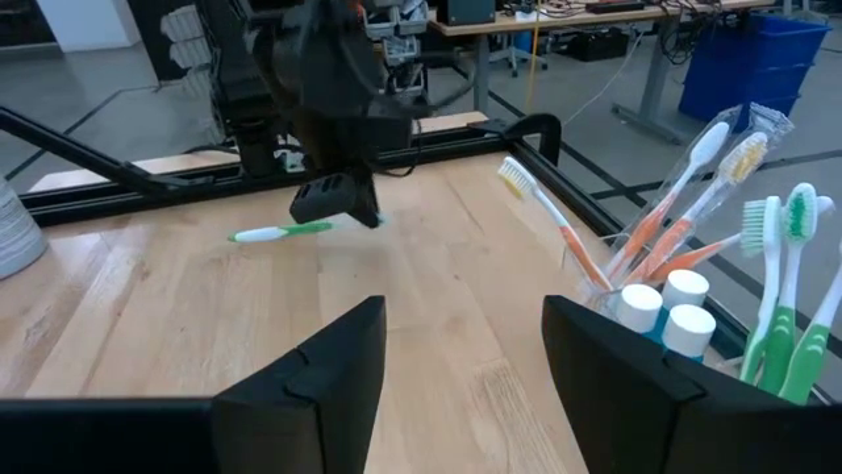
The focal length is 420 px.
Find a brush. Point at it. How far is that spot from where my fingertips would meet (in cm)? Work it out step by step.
Where the fingertips would meet: pixel (463, 310), depth ≈ 10.9 cm
Brush: pixel (712, 140), depth ≈ 29.1 cm
Ahead = object depth - fingertip depth = 29.1 - 10.9 = 18.2 cm
Right of the fingertips ≈ 19.2 cm
Down from the fingertips ≈ -8.7 cm
Distance = sqrt(ahead^2 + right^2 + down^2) = sqrt(18.2^2 + 19.2^2 + (-8.7)^2) = 27.8 cm
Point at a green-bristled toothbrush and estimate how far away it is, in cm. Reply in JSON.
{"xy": [808, 356], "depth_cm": 20.9}
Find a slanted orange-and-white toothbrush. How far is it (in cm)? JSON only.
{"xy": [738, 165], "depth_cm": 25.6}
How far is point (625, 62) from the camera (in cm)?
377.1
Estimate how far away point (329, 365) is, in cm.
6.7
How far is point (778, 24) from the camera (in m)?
2.375
